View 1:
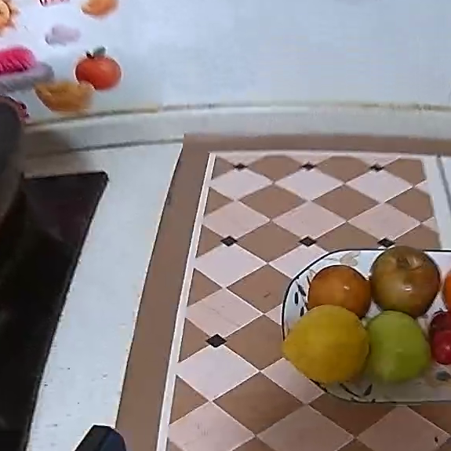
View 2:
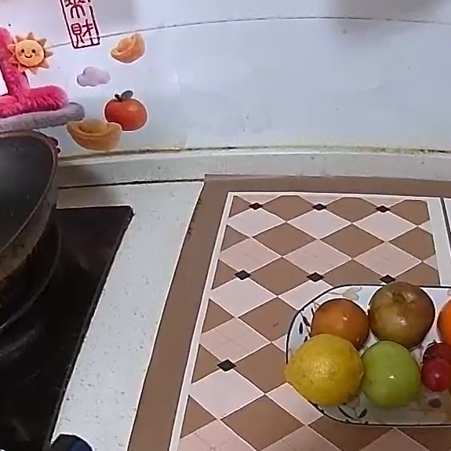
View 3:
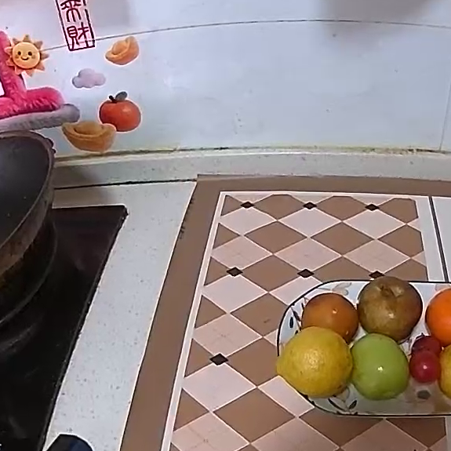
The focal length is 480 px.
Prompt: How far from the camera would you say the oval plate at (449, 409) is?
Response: I'd estimate 427 mm.

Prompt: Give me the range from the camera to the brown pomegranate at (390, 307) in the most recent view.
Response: Maybe 449 mm.

